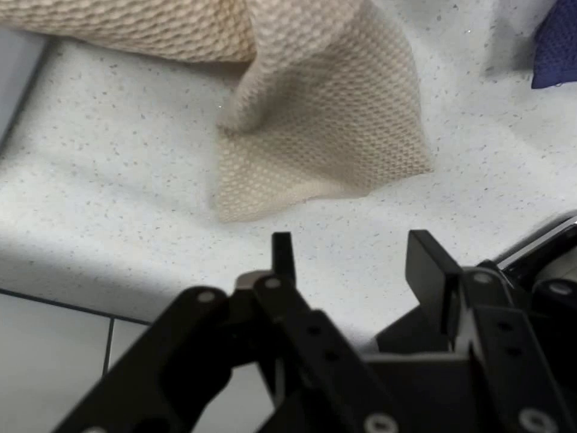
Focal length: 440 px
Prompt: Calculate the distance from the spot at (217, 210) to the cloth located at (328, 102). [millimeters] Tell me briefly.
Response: The distance separating the spot at (217, 210) and the cloth located at (328, 102) is roughly 128mm.

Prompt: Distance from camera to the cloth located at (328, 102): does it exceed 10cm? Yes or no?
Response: yes

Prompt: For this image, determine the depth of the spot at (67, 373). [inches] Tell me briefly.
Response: The camera sees the spot at (67, 373) at a depth of 14in.

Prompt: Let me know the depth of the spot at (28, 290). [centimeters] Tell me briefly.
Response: The z-distance from the camera to the spot at (28, 290) is 38cm.

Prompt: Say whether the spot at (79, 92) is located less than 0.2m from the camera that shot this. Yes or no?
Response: no

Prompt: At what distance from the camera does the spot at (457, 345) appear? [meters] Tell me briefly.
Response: The spot at (457, 345) appears at a camera distance of 0.13m.

